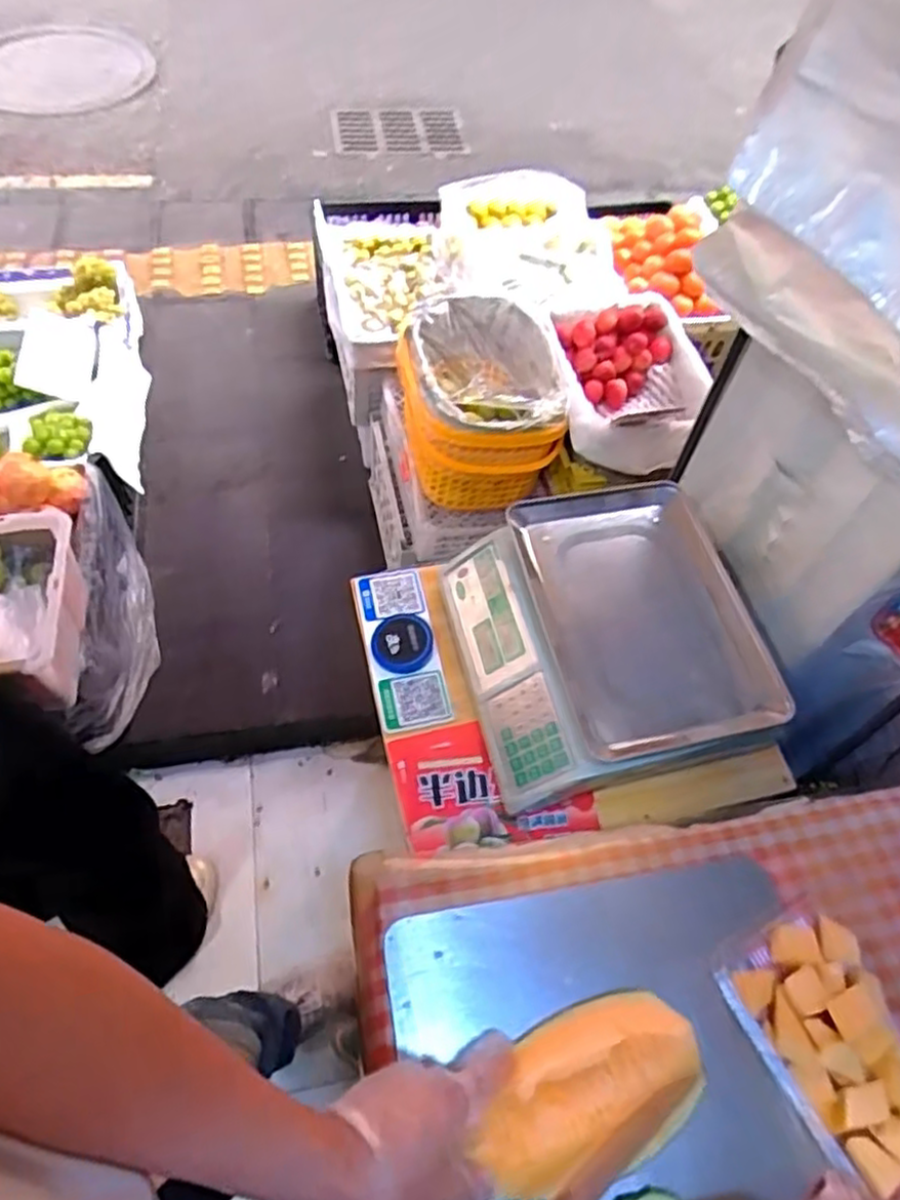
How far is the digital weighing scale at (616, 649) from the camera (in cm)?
86.4
